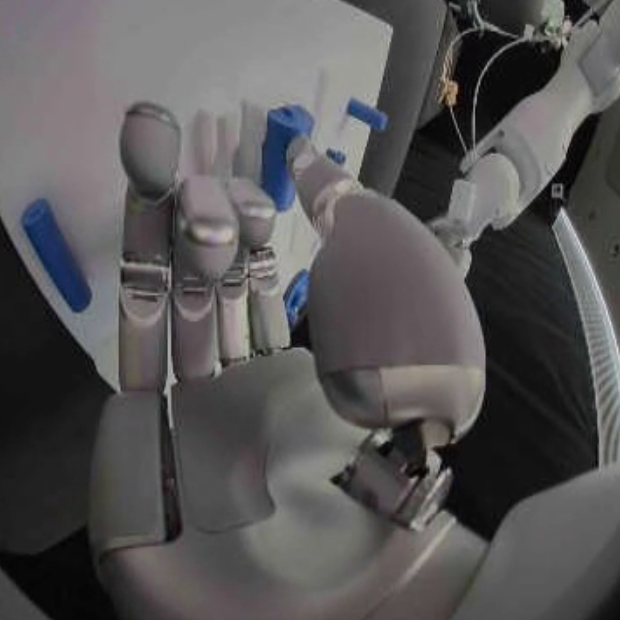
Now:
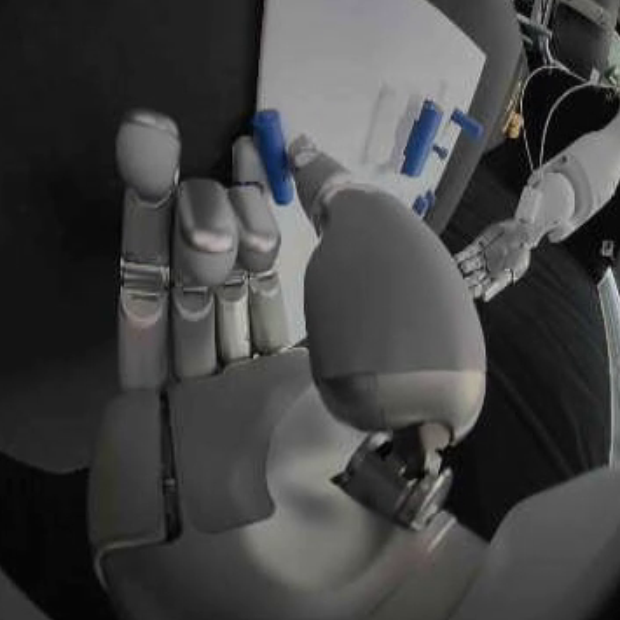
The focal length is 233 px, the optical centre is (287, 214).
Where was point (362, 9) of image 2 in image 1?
[115, 32]
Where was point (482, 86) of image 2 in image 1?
[397, 62]
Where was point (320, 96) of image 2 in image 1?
[86, 176]
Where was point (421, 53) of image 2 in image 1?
[264, 46]
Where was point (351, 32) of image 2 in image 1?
[105, 72]
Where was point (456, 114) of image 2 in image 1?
[352, 107]
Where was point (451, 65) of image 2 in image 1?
[332, 47]
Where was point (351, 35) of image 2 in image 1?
[107, 77]
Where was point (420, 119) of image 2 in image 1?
[269, 140]
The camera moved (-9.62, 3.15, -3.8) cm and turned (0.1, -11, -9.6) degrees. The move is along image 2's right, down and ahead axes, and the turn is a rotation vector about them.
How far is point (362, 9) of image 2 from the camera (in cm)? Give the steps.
Same point in image 1: (115, 32)
Lens distortion: too large to triangulate
Depth by eye: about 12.4 cm
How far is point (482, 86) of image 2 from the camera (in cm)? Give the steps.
Same point in image 1: (397, 62)
Lens distortion: too large to triangulate
Depth by eye: about 31.7 cm
